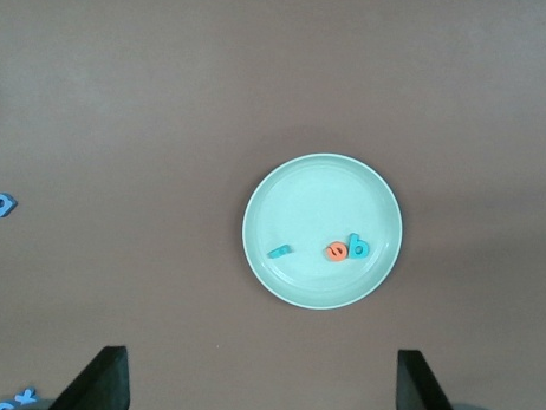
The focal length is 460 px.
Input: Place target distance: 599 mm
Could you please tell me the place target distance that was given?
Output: The place target distance given is 599 mm.
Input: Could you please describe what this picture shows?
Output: A round plate holding a few small colourful letter-like pieces sits on a plain surface, with a few more blue pieces and two dark gripper fingertips at the edges of the view.
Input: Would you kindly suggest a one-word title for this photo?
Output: Letters
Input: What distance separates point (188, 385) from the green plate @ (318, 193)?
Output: 31.7 centimeters
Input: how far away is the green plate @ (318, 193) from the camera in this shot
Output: 58.0 centimeters
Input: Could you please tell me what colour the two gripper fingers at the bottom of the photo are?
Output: The gripper fingers are black.
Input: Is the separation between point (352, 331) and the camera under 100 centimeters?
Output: Yes
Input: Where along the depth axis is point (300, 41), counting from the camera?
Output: 55.2 centimeters
